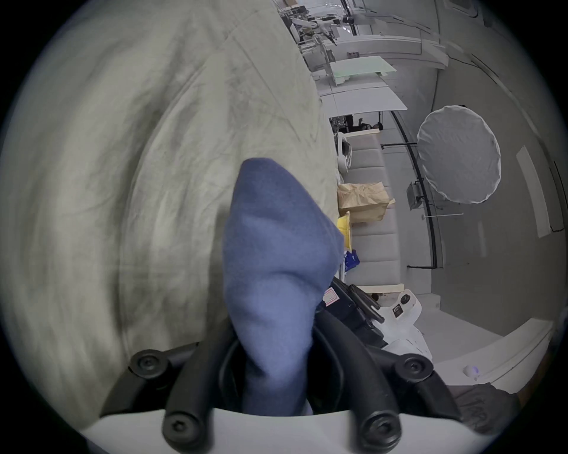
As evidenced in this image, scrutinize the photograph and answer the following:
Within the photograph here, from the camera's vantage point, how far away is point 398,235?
35.32 inches

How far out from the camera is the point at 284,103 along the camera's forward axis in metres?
0.223

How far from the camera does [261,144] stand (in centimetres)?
15.6

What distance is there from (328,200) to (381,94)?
334.2cm

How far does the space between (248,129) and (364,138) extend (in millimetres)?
1298

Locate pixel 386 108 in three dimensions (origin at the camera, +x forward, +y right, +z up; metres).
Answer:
(1.951, 1.682, 1.971)

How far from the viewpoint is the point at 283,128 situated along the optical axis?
21.2 cm

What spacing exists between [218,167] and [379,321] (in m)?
0.222

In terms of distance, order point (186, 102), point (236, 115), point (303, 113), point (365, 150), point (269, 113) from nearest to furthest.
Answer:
point (186, 102), point (236, 115), point (269, 113), point (303, 113), point (365, 150)

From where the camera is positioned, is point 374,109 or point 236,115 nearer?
point 236,115

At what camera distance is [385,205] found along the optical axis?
2.341 feet

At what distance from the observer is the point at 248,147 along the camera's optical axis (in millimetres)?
135

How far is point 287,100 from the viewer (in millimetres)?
238

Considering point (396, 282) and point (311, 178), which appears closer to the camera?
point (311, 178)

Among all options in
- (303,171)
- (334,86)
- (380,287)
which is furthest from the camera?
(334,86)

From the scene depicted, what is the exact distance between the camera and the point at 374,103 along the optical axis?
2.092m

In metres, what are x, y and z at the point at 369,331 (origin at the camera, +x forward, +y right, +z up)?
(0.148, 0.095, -0.115)

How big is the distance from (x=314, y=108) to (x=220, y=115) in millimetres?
558

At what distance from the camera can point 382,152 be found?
103.1 centimetres

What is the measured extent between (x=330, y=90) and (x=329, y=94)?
192mm

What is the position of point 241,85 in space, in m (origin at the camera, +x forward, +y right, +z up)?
(0.119, -0.040, 0.136)

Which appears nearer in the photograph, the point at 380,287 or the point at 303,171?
the point at 303,171

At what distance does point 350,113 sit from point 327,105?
0.599m
